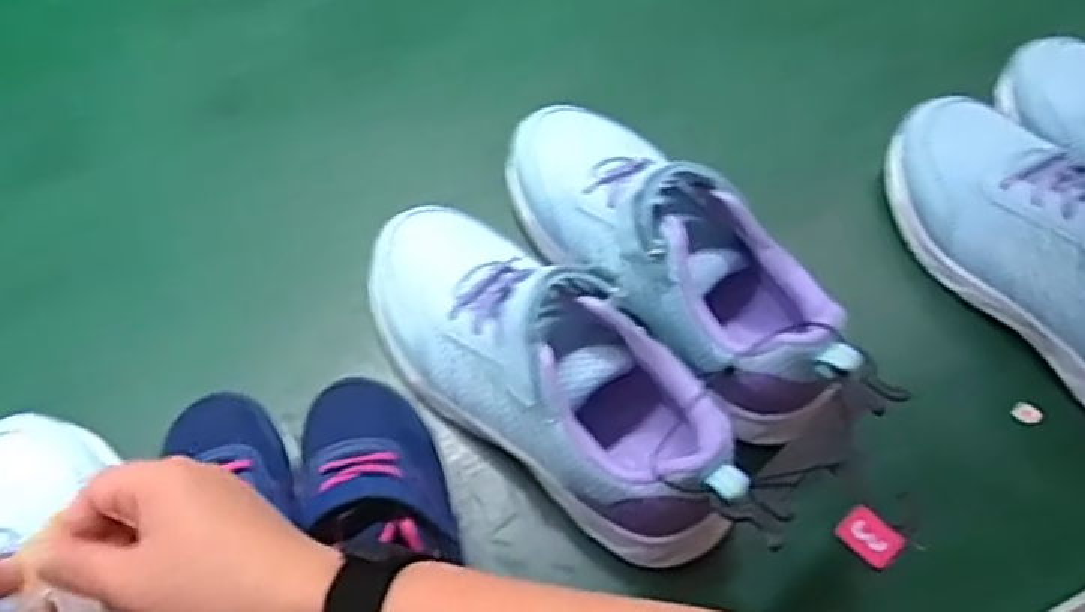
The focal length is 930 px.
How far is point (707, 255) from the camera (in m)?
0.457
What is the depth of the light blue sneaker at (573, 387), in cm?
47.5
